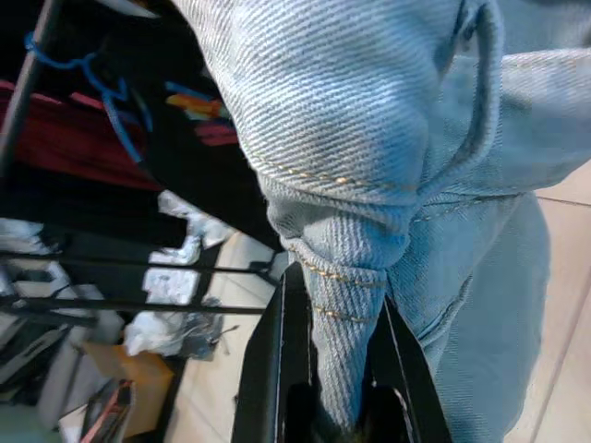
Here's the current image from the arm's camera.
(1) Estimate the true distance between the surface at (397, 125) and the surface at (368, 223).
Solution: 1.7 cm
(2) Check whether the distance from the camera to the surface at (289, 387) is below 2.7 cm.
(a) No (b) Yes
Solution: a
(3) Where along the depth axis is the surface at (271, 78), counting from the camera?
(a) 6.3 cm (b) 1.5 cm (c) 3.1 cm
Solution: a
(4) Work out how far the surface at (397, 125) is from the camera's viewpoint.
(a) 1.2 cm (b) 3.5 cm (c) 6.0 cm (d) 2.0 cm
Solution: c
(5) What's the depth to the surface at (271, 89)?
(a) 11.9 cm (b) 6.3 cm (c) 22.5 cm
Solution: b
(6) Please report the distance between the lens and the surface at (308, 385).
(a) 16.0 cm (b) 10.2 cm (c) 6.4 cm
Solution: c
